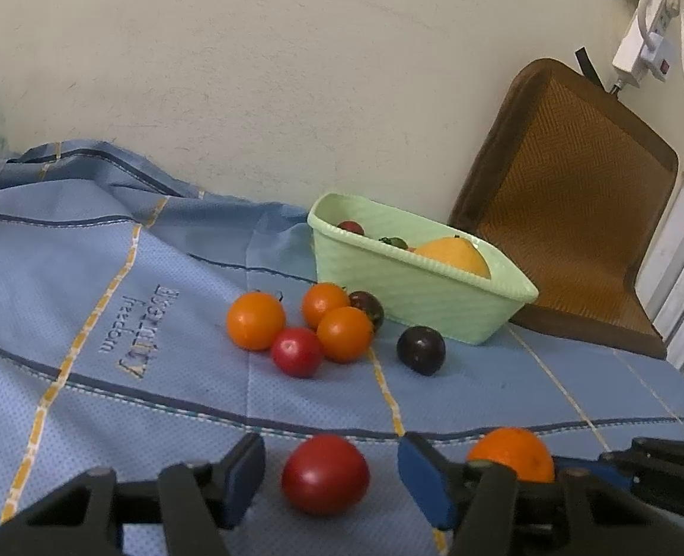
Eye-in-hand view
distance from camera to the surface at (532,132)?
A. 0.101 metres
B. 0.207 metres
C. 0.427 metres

C

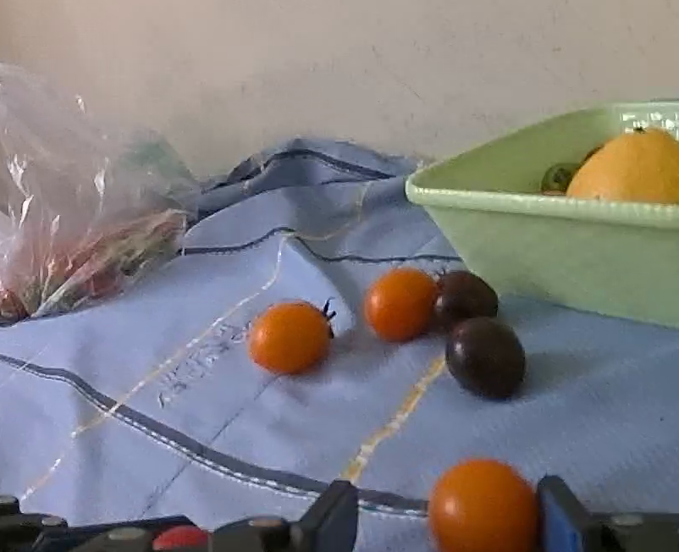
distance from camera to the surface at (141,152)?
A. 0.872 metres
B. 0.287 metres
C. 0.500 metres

C

